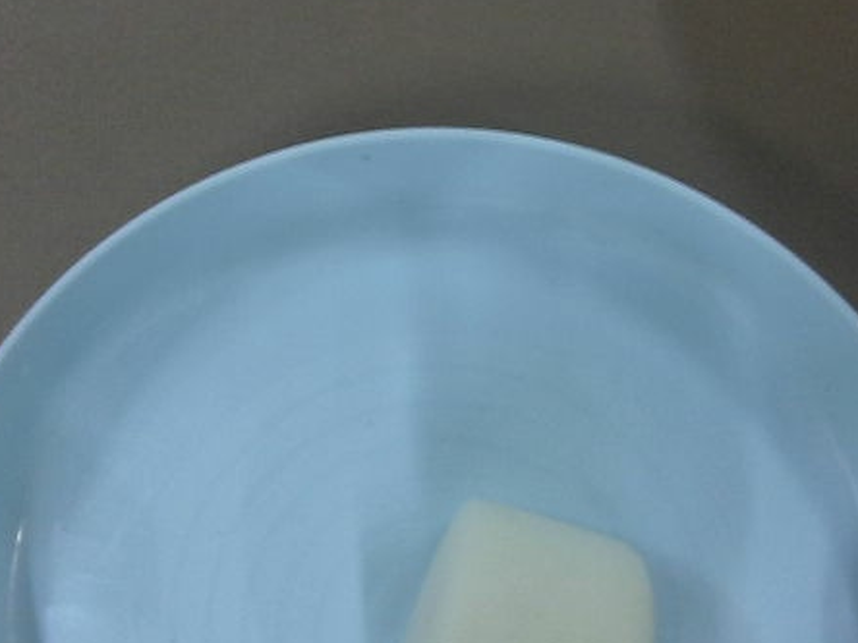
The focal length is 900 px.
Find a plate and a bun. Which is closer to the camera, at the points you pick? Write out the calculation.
Plate: pixel (302, 331), depth ≈ 16.8 cm
Bun: pixel (534, 611), depth ≈ 13.8 cm
Comparison: 13.8 < 16.8
Closer: bun
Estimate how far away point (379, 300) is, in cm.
16.7
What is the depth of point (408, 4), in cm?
17.2
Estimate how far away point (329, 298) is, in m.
0.167
